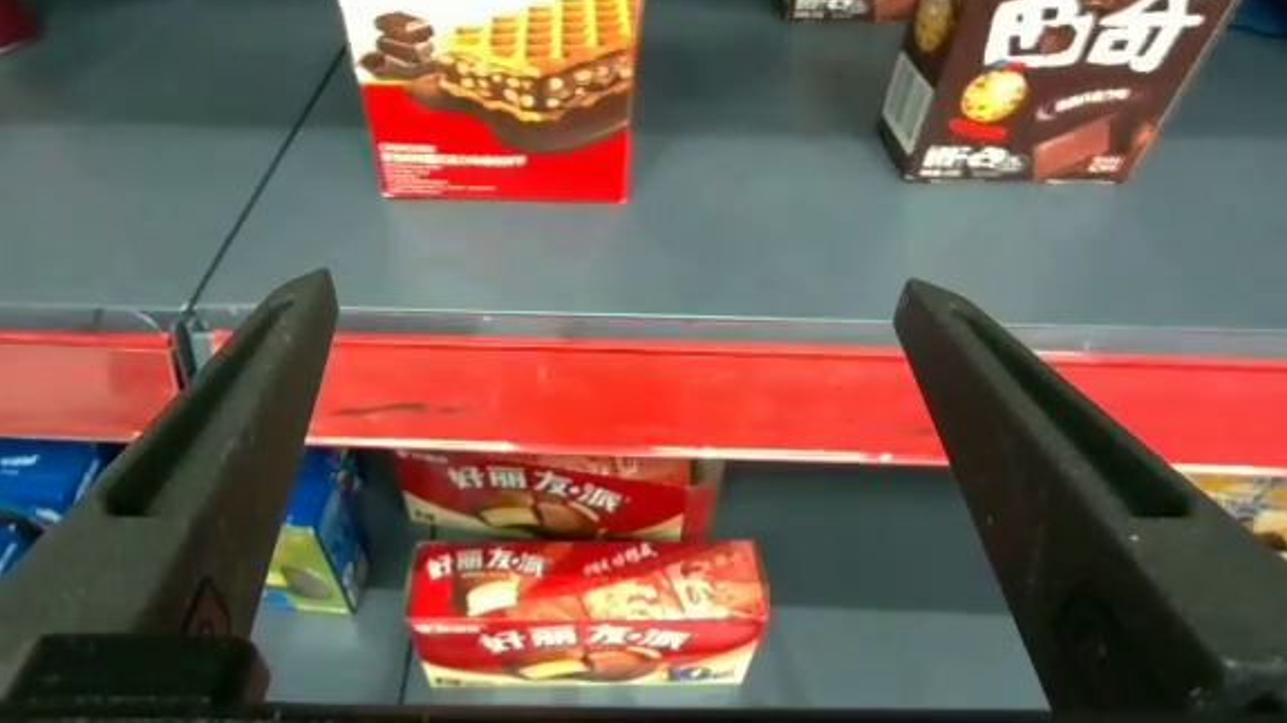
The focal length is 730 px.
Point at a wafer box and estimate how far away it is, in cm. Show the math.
Pixel: (495, 52)
Edges: (354, 60), (634, 60)
Size in the image = 634 - 354 = 280 px
True size ≈ 9.9 cm
Distance = focal length × true size / size in the image = 730 × 9.9 / 280 = 25.8 cm
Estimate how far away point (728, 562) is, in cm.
51.6
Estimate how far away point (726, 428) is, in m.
0.25
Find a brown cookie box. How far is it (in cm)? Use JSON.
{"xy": [1068, 41], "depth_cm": 26.0}
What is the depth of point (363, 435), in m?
0.26
